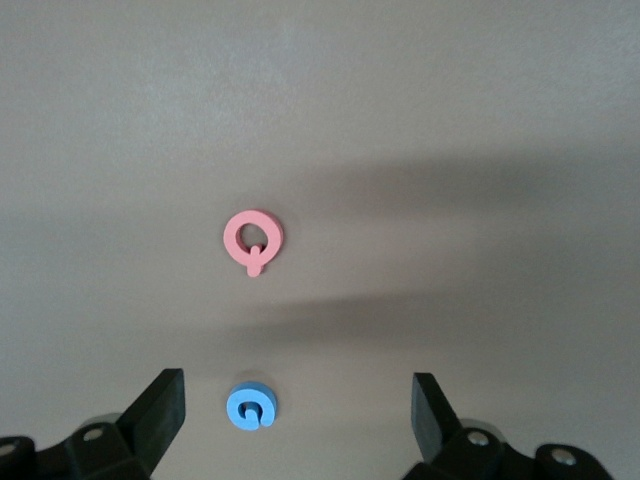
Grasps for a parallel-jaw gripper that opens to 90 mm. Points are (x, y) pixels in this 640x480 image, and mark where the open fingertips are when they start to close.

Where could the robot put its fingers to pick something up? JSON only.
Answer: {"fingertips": [[214, 391], [291, 416]]}

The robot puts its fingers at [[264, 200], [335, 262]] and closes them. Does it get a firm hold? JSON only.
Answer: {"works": false, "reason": "slips"}

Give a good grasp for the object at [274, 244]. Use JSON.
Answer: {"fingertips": [[218, 205], [289, 267]]}

